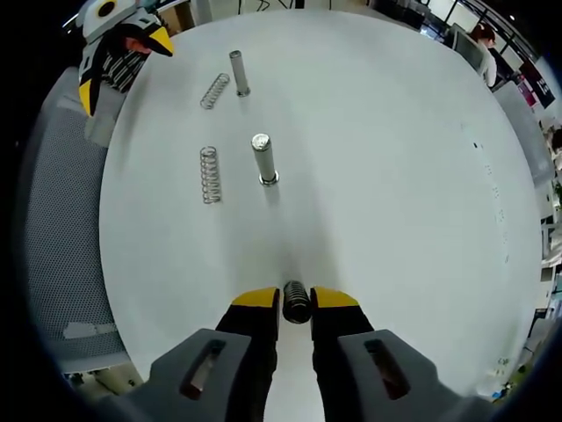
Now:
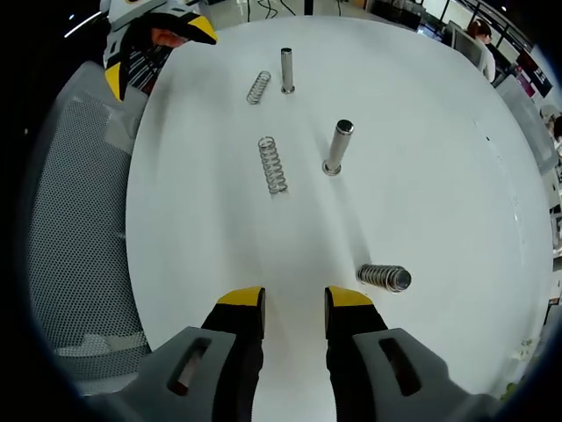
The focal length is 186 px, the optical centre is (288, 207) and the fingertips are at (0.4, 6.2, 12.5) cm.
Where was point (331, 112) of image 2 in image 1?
[283, 117]
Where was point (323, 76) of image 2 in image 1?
[286, 76]
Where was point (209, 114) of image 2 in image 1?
[168, 120]
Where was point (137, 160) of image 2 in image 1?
[110, 163]
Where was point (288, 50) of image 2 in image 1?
[237, 53]
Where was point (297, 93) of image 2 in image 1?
[251, 97]
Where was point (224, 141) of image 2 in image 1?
[175, 148]
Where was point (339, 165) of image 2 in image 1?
[273, 177]
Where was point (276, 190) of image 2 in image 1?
[210, 200]
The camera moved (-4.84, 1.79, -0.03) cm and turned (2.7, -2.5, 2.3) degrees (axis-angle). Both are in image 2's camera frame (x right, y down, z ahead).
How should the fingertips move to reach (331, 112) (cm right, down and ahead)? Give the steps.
In image 1: (283, 117)
Lens distortion: too large to triangulate
Estimated depth ≈ 18.0 cm
Right of the camera ≈ 4.7 cm
Down from the camera ≈ -10.3 cm
Offset = (right, down, depth) - fingertips = (4.7, -10.3, 18.0) - (0.4, 6.2, 12.5) = (4.3, -16.5, 5.5) cm
If I closed now, would that point be between the fingertips? no
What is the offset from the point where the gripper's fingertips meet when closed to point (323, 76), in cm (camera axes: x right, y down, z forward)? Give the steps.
In image 1: (286, 76)
Lens distortion: too large to triangulate
Estimated depth ≈ 20.1 cm
Right of the camera ≈ 4.7 cm
Down from the camera ≈ -17.4 cm
Offset = (right, down, depth) - fingertips = (4.7, -17.4, 20.1) - (0.4, 6.2, 12.5) = (4.3, -23.6, 7.6) cm
If I closed now, would that point be between the fingertips? no
